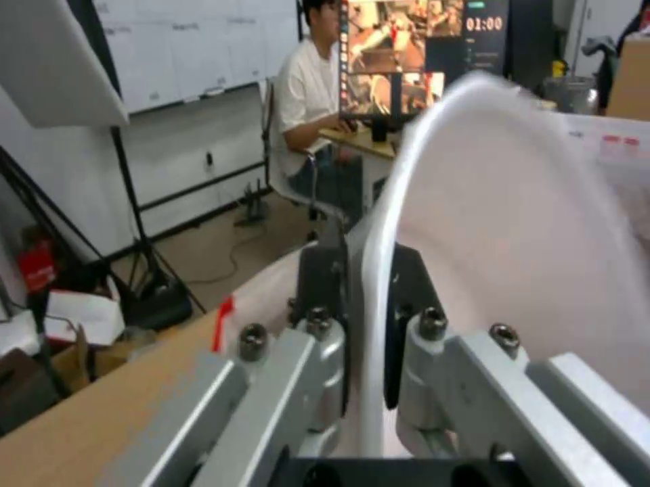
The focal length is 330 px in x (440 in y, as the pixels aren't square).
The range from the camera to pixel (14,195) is 2.1 metres.
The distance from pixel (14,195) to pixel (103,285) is 0.7 metres.
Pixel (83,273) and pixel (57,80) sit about 1.3 metres from each other.
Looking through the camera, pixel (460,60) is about 1.2 metres away.
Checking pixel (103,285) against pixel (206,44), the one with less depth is pixel (103,285).
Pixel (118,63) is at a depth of 2.1 metres.
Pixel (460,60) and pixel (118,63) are 2.1 metres apart.
